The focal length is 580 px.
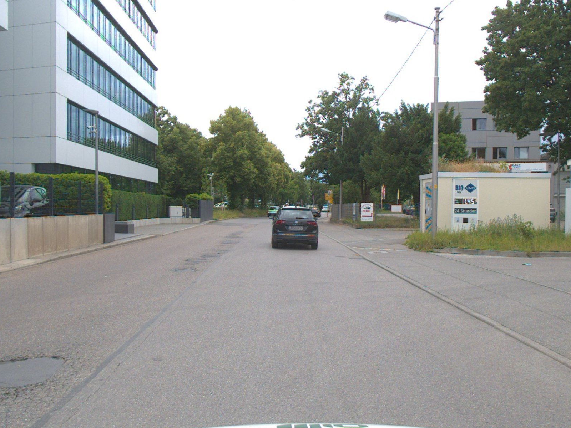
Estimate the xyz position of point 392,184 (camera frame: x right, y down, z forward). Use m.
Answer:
(7.69, -2.04, 41.38)

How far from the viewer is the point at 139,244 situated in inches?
922

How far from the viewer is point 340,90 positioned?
196 feet

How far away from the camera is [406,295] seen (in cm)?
1070

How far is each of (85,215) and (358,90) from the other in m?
46.6

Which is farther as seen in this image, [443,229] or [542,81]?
[542,81]

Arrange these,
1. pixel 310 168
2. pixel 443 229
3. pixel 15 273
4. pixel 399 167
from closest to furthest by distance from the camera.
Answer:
pixel 15 273 < pixel 443 229 < pixel 399 167 < pixel 310 168

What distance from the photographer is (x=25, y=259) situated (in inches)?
595

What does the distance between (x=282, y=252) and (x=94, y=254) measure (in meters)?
6.32

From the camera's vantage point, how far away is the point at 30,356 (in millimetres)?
6004

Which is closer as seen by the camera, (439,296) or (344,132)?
(439,296)

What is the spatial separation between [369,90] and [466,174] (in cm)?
3944

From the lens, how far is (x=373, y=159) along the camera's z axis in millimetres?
43223

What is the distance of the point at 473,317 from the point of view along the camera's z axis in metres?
8.71

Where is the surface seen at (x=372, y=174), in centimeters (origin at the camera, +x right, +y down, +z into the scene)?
(646, -277, 4256)

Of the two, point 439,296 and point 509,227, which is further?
point 509,227

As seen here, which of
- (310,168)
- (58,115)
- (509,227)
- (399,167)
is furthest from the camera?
(310,168)

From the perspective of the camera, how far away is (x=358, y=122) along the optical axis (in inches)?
2032

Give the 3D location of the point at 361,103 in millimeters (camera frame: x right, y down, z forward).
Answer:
(8381, -11573, 63485)

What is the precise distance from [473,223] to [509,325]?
14894mm

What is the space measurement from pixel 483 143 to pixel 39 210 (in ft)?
188

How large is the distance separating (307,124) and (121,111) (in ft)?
77.6

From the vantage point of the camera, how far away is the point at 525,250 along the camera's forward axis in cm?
1807
